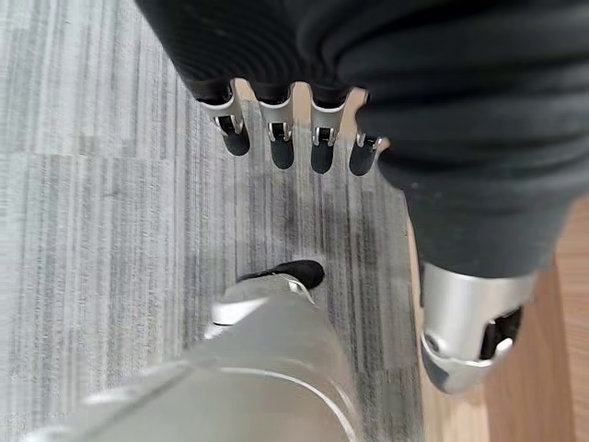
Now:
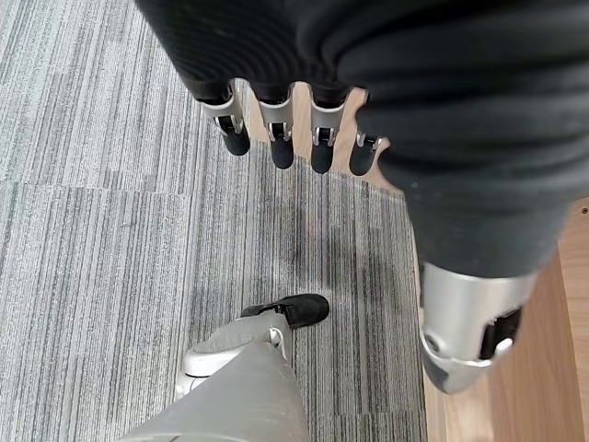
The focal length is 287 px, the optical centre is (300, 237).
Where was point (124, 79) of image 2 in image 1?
[92, 33]
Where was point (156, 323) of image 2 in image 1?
[150, 294]
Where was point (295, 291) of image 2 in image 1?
[290, 258]
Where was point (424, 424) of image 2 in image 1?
[417, 378]
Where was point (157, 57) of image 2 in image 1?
[126, 7]
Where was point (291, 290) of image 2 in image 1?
[285, 257]
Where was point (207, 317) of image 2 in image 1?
[201, 286]
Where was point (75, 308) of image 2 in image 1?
[63, 282]
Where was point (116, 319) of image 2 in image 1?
[108, 291]
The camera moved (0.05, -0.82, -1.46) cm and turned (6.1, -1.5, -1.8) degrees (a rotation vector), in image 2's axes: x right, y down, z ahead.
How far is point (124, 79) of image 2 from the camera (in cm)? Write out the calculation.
Same point in image 1: (92, 33)
Lens distortion: small
Corrected for the turn = (92, 33) rotated by (-6.1, 1.5, 1.8) degrees = (122, 73)
Shift in y = 73 - 79 = -6 px, too small to triangulate
Depth by eye ~ 63.9 cm
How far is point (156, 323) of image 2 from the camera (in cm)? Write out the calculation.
Same point in image 1: (150, 294)
Lens distortion: small
Corrected for the turn = (150, 294) rotated by (-6.1, 1.5, 1.8) degrees = (153, 321)
Shift in x = 153 - 156 = -3 px, too small to triangulate
Depth by eye ~ 55.1 cm
